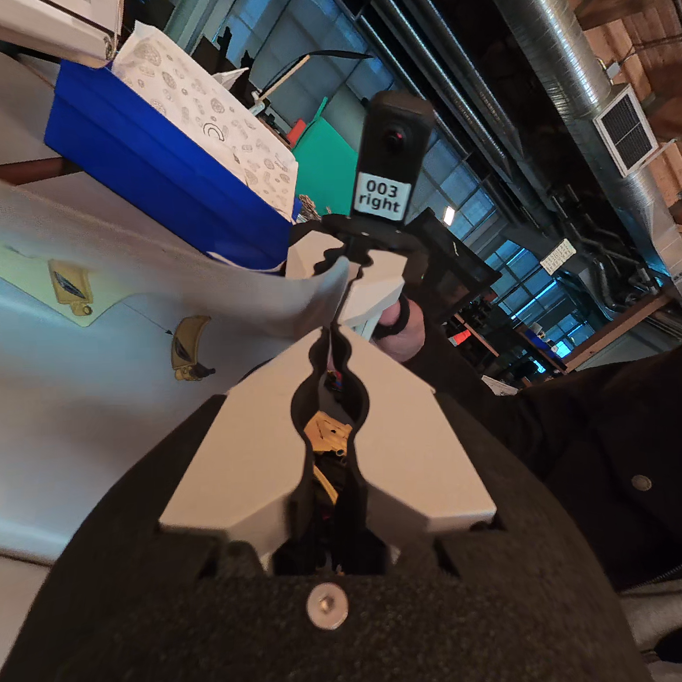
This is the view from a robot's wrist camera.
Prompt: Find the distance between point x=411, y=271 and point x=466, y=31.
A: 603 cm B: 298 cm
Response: A

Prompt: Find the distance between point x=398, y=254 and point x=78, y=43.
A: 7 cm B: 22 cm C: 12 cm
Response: B

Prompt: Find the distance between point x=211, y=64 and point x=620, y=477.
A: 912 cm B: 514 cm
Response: B

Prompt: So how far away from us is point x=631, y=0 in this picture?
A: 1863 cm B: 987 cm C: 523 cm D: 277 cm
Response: D

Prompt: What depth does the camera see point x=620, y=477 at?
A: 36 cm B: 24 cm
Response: A

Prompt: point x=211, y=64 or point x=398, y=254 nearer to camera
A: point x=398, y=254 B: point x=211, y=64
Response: A

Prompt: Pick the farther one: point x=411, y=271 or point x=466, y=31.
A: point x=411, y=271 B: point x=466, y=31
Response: B

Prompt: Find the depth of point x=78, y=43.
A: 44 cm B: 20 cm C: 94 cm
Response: B

